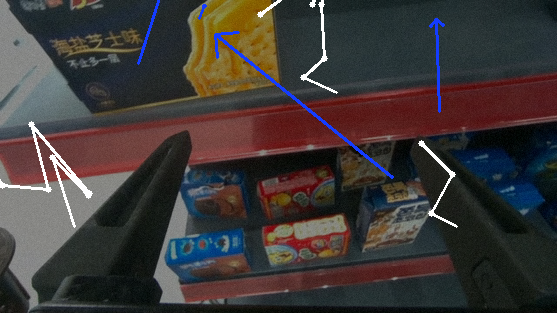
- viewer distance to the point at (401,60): 24.5 centimeters
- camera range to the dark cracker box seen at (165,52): 20.4 centimeters
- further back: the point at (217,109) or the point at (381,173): the point at (381,173)
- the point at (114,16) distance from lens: 18.2 centimeters
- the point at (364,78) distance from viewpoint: 23.2 centimeters
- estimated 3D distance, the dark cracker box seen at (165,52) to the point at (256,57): 6.5 centimeters
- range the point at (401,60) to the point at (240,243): 35.5 centimeters
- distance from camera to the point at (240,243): 46.4 centimeters
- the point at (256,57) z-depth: 21.6 centimeters
